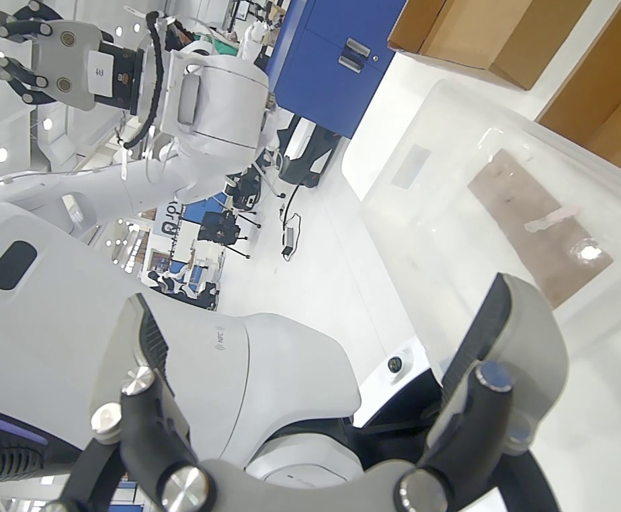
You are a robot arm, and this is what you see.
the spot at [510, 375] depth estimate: 7.8cm.
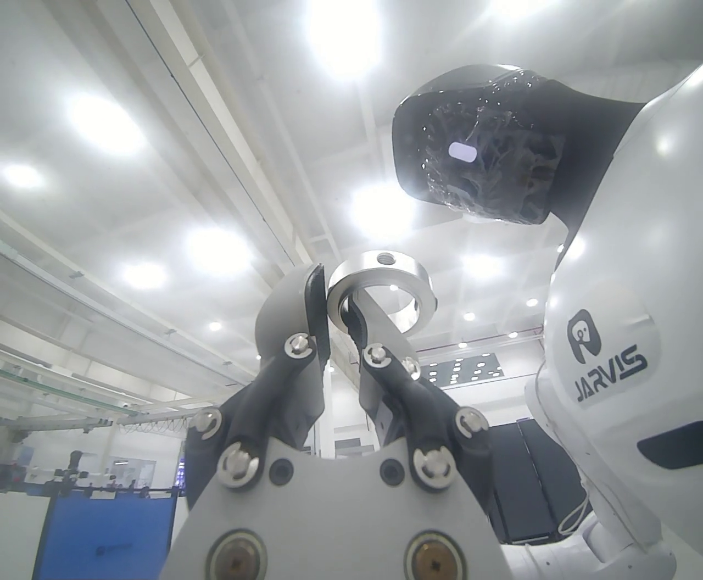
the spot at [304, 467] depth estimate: 6.1cm.
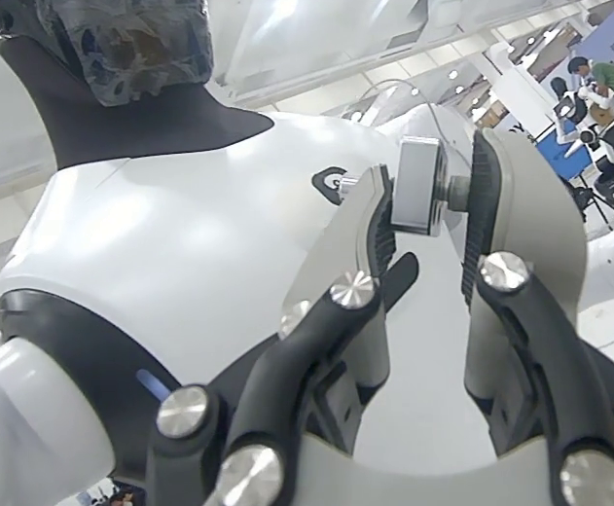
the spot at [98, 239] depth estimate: 30.8cm.
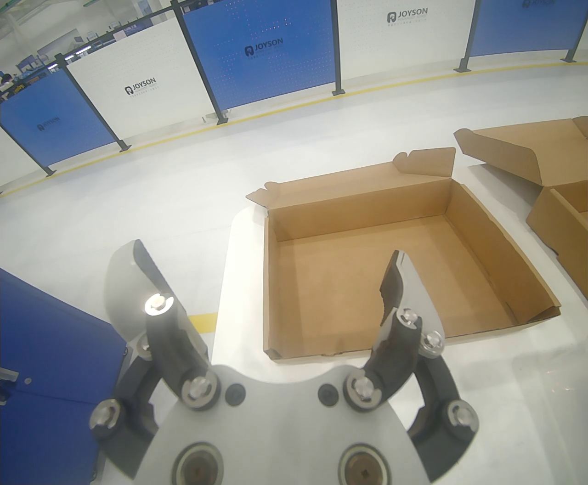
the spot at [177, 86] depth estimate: 259.0cm.
